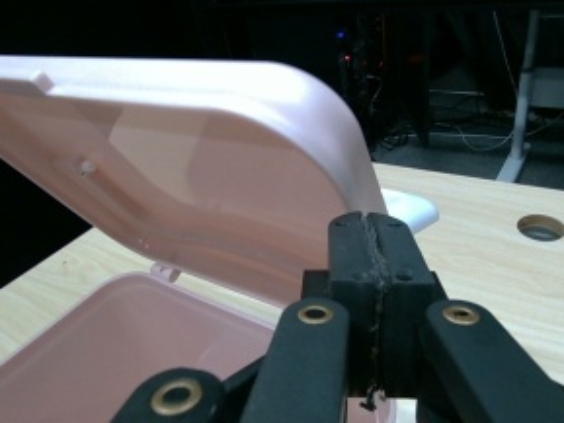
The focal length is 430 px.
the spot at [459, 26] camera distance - 1854 mm
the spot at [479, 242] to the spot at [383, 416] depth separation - 258 mm
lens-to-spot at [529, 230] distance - 449 mm
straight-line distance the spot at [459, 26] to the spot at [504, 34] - 334 mm
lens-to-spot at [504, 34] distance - 1562 mm
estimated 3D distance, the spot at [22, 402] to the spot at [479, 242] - 418 mm
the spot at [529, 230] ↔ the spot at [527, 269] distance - 73 mm
